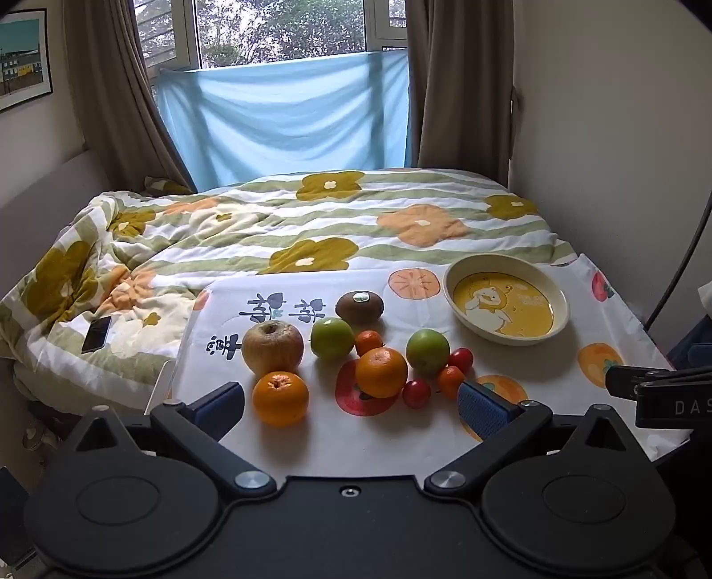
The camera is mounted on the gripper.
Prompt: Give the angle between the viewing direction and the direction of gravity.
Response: Approximately 51°

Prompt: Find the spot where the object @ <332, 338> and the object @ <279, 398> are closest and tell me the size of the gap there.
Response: Approximately 51mm

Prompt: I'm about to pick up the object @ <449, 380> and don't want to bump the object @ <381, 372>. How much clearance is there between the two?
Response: Approximately 35mm

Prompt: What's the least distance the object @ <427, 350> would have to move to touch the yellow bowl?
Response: Approximately 44mm

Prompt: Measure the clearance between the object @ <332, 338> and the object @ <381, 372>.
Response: Approximately 34mm

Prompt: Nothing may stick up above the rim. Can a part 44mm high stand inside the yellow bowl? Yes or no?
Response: No

